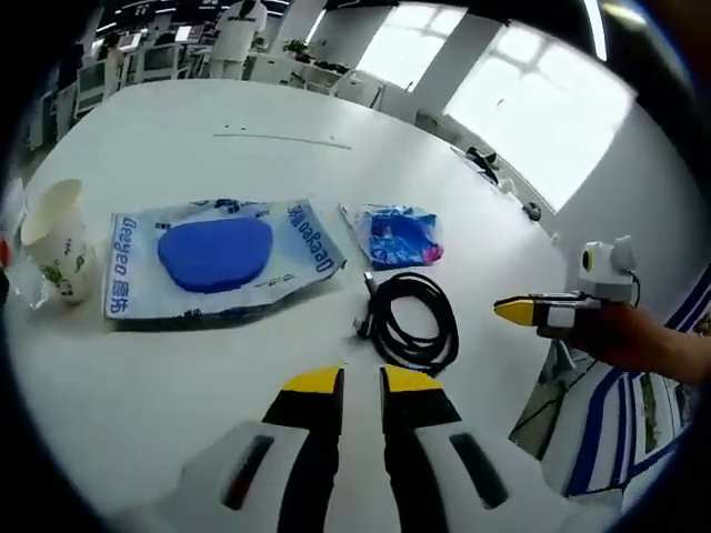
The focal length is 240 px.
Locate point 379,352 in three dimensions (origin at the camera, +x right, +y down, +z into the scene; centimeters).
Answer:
(1.4, 7.5, 19.1)

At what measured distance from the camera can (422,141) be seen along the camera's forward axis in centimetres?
90.6

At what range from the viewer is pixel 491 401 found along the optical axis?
20.2cm

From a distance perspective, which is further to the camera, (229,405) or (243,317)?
(243,317)

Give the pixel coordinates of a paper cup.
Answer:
(53, 239)

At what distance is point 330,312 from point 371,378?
65 millimetres

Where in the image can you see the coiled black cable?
[413,322]

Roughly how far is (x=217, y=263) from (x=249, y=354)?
7.6 centimetres

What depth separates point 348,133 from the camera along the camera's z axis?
0.526m

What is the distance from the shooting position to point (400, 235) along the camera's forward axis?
301mm

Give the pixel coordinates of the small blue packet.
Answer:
[393,234]

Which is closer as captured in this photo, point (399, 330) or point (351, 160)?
point (399, 330)

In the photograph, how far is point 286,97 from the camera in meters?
0.580

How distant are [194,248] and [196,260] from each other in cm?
1.3

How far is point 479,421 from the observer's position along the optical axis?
7.08 inches

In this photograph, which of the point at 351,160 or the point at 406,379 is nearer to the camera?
the point at 406,379

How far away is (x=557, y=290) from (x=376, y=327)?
29.58 inches

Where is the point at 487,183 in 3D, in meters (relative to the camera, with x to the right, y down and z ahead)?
(0.627, -0.409, 1.016)

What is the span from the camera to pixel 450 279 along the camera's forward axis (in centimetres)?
30.9

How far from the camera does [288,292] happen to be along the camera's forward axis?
17.2 centimetres
